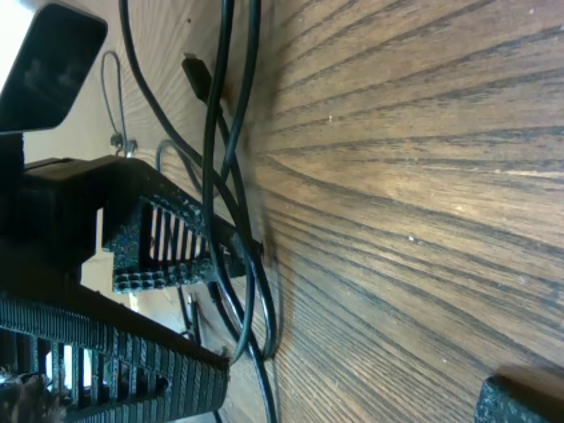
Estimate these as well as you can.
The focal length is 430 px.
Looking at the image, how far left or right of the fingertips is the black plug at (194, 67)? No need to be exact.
Left: 4 cm
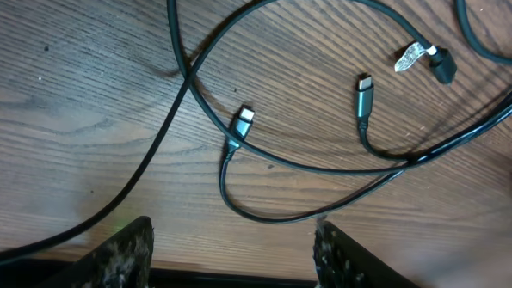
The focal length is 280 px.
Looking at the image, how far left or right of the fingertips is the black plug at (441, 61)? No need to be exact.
Right: 12 cm
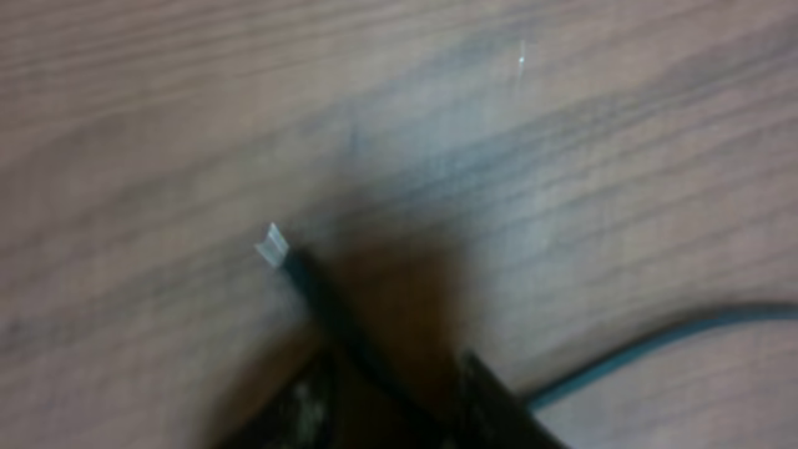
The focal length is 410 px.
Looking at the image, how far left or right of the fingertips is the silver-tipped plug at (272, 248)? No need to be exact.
Left: 3 cm
